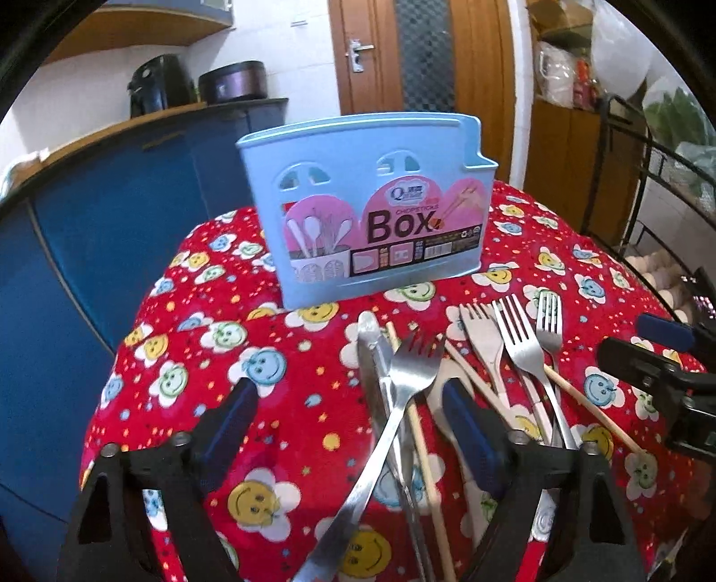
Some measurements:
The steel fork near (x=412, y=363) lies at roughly 0.144 m from the camera.
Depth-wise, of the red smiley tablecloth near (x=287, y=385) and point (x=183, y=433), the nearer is point (x=183, y=433).
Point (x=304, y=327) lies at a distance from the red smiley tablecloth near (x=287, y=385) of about 0.044 m.
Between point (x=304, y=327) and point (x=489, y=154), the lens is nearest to point (x=304, y=327).
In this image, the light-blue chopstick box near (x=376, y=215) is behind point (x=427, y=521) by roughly 0.079 m.
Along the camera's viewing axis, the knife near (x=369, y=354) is 0.169 m out.
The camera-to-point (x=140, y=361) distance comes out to 0.182 m.
